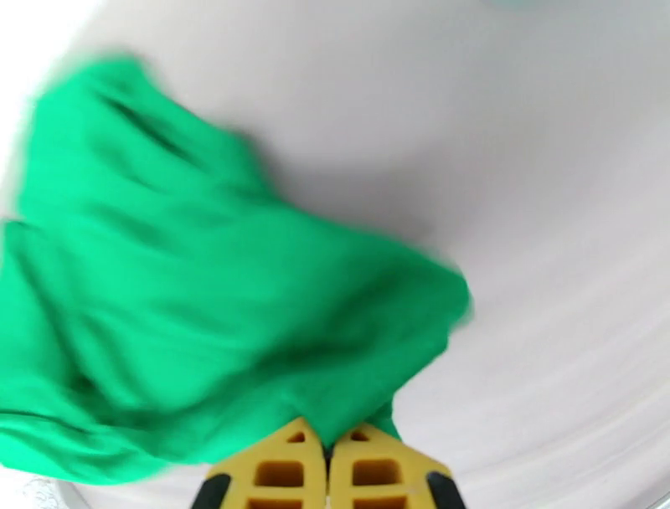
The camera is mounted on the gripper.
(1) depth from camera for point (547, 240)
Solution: 5.6 in
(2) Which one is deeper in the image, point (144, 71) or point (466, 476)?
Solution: Point (144, 71)
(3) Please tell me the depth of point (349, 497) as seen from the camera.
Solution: 2.1 in
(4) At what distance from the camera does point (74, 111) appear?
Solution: 8.1 in
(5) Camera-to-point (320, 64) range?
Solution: 6.7 in
